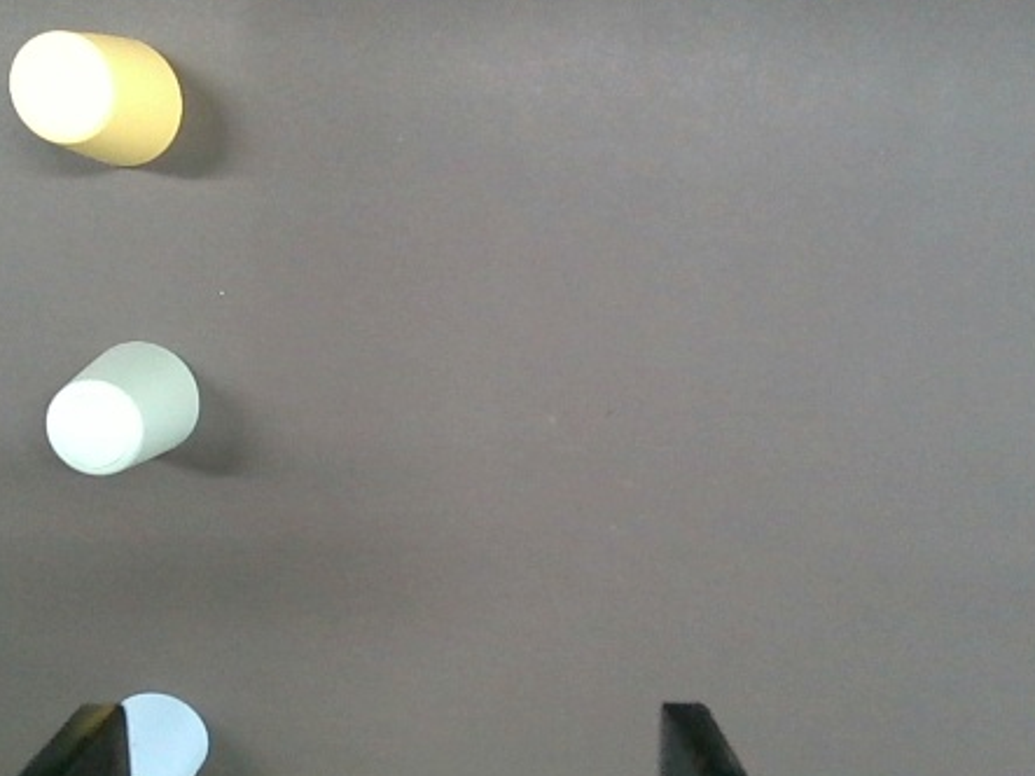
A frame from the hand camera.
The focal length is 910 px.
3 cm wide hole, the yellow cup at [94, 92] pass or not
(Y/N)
N.
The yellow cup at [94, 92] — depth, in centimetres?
47.0 cm.
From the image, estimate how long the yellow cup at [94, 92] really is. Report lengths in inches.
Estimated 4.0 in.
